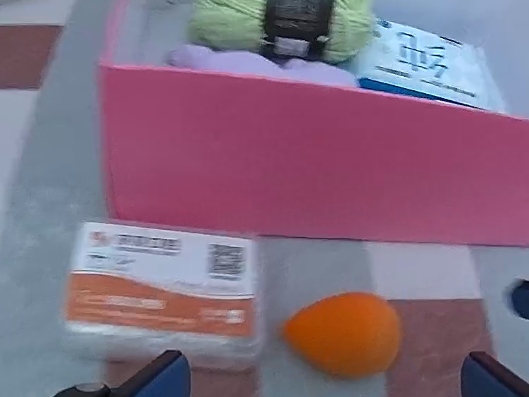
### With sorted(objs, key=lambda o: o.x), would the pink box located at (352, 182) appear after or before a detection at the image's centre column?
after

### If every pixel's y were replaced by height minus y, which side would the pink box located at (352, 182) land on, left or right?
right

